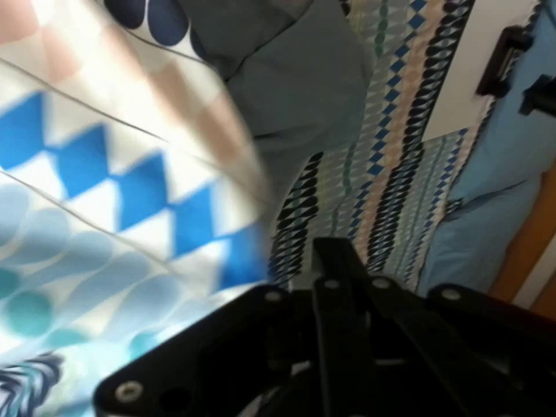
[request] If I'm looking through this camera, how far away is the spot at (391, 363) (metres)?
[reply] ~0.099 metres.
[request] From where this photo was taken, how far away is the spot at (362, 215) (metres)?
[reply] ~0.892 metres.
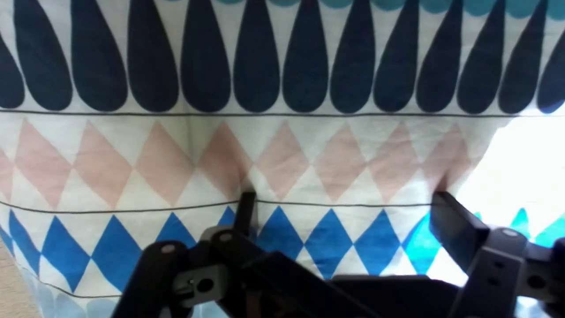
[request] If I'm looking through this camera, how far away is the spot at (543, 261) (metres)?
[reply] ~0.110 metres.
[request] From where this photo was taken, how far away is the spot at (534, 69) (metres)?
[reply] ~0.133 metres.
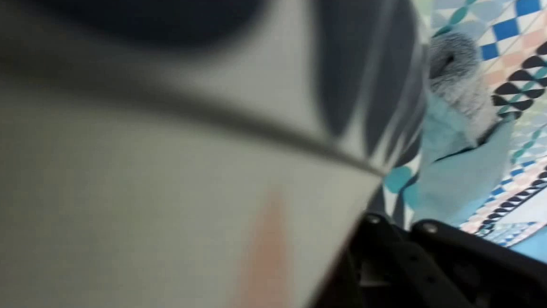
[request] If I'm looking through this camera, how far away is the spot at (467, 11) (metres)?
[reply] ~0.281 metres.
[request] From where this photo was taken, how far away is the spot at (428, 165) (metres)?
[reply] ~0.406 metres.
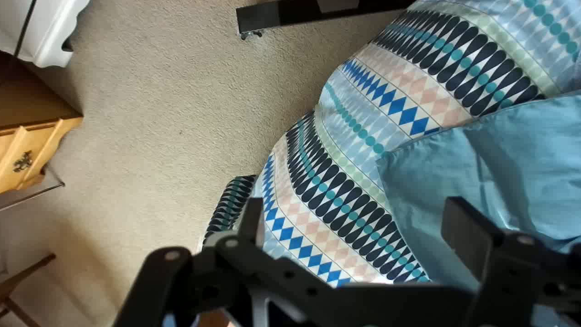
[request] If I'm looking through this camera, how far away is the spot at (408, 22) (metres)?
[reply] ~0.621 metres.
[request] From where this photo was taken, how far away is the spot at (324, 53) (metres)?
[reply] ~1.119 metres.
